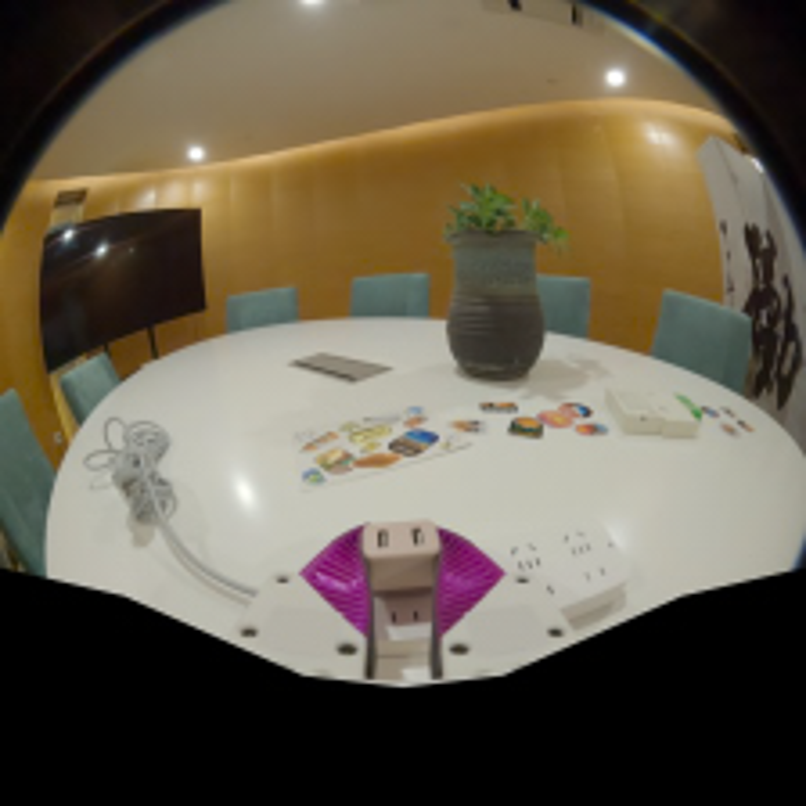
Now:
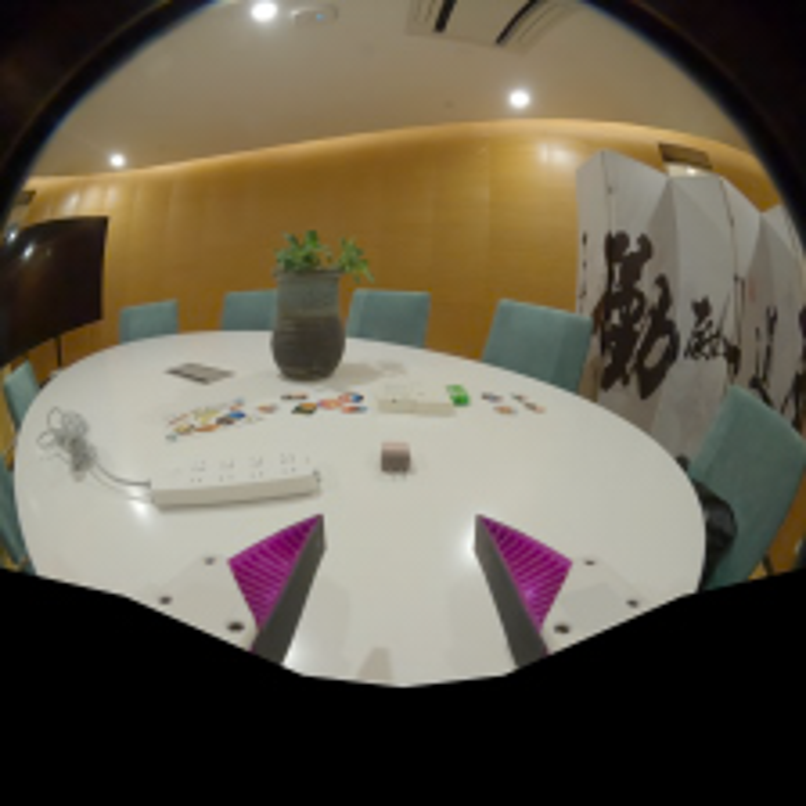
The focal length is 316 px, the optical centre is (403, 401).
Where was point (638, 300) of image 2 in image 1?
[776, 300]
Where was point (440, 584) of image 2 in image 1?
out of view
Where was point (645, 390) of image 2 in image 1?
[781, 399]
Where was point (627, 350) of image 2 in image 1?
[771, 355]
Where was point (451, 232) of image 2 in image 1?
[585, 215]
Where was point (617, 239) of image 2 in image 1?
[753, 231]
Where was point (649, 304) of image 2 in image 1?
[783, 305]
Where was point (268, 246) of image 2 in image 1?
[390, 232]
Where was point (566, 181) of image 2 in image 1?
[687, 165]
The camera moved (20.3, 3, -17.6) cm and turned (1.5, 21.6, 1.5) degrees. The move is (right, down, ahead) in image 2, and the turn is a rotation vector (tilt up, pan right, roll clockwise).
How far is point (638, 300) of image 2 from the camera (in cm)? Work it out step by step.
Match in image 1: (776, 300)
Lens distortion: too large to triangulate
Depth ≈ 107.7 cm
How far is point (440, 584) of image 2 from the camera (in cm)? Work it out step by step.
Match in image 1: out of view, so can't triangulate
Depth ≈ 25.4 cm
